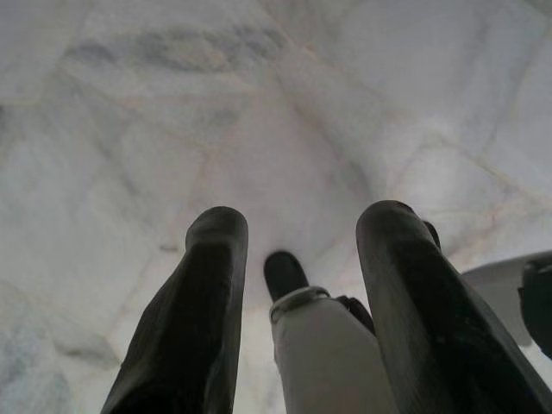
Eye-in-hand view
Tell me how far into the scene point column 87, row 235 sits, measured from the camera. 23.9 in
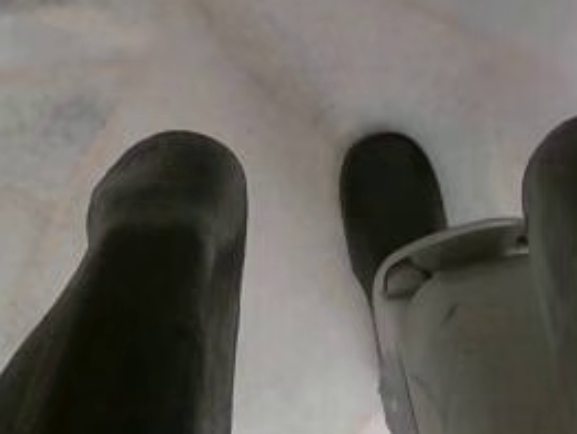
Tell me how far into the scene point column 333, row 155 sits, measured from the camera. 23.8 in
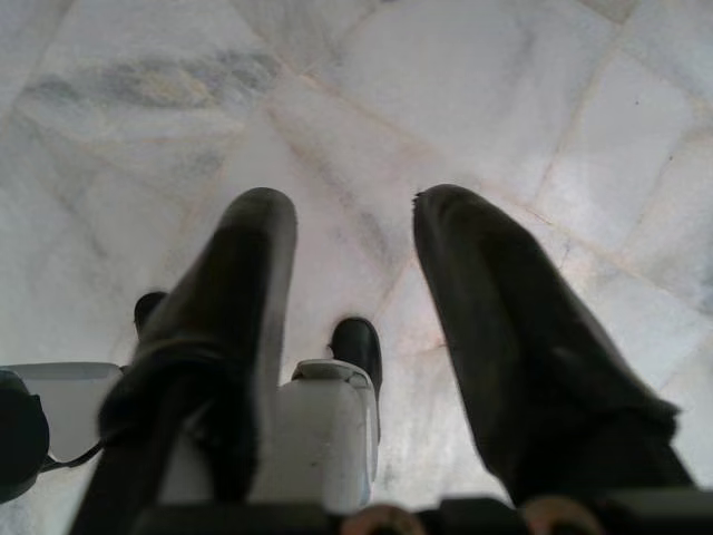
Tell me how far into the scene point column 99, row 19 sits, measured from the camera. 26.0 in
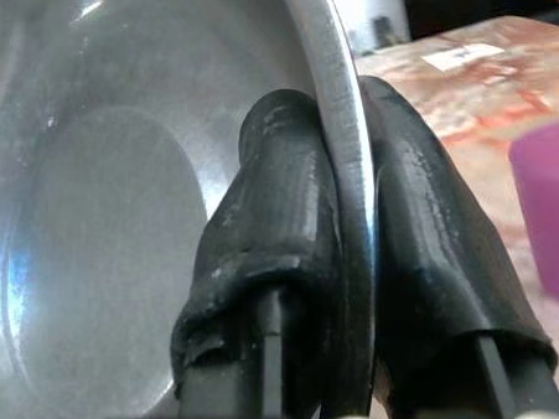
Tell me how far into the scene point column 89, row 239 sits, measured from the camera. 5.9 in
